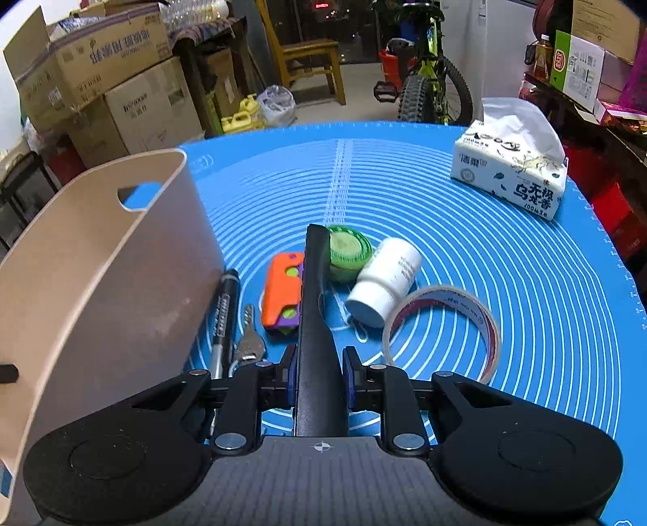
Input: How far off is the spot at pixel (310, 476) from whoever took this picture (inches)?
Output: Depth: 1.9 inches.
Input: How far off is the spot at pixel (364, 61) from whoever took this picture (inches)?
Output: Depth: 94.4 inches.
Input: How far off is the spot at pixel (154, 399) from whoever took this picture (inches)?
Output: Depth: 2.9 inches.
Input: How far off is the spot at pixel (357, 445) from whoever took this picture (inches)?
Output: Depth: 2.2 inches.
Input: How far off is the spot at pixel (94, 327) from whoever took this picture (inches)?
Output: Depth: 4.7 inches.
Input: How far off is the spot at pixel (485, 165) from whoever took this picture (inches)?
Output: Depth: 10.9 inches.
